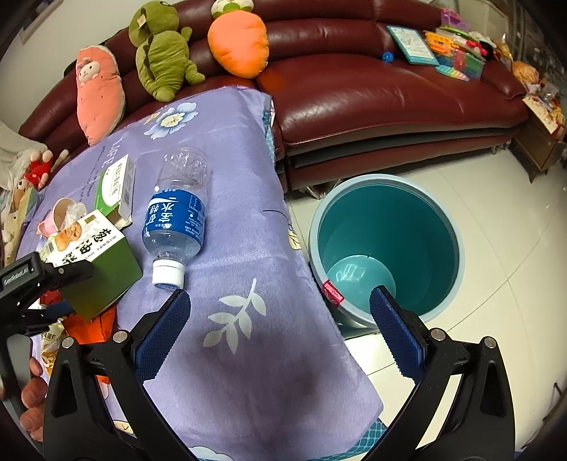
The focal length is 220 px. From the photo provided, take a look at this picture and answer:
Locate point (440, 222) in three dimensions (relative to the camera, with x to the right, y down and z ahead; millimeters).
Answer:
(254, -10, 277)

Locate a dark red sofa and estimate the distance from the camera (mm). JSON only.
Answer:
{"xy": [372, 92], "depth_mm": 494}

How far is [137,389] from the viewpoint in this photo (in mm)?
40

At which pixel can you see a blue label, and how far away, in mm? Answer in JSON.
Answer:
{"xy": [177, 216], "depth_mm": 178}

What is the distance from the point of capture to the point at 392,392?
452 millimetres

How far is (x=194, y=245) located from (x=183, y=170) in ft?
0.267

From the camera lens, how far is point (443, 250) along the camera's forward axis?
272mm

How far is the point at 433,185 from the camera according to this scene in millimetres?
805

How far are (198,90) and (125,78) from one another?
468 mm

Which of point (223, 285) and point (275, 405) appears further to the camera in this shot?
point (223, 285)

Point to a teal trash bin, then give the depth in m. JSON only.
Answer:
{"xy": [386, 245], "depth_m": 0.428}

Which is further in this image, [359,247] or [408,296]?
[359,247]

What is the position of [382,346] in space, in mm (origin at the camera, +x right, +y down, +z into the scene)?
(313, 358, 540)

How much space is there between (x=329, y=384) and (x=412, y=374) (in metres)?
0.135

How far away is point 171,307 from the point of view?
88mm

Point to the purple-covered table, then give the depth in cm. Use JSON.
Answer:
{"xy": [248, 248], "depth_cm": 21.4}

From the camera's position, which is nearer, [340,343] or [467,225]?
[340,343]

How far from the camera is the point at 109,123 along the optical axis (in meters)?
0.621

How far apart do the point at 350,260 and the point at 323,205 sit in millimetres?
254

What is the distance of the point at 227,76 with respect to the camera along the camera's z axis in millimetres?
711

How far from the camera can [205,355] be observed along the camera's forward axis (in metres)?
0.162
